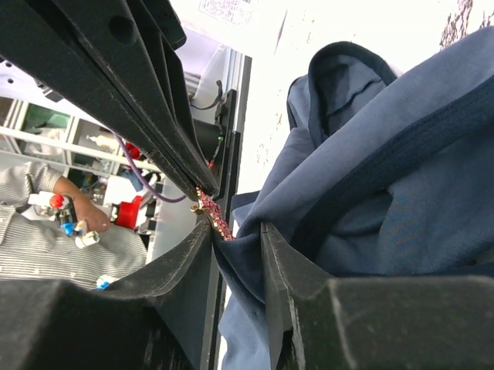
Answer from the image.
[request] How far is the cloth seen at (378, 188) in front of your fingers, counting only the gripper's forward direction? Use a full sentence.
[reply] To be level with the cloth seen at (378, 188), the gripper must still advance 0.007 m.
[request] Checking alignment with the cloth seen at (378, 188): does the arm go left or right? Use a full sentence.
[reply] Aligning the TCP with the cloth seen at (378, 188) requires a shift to the right.
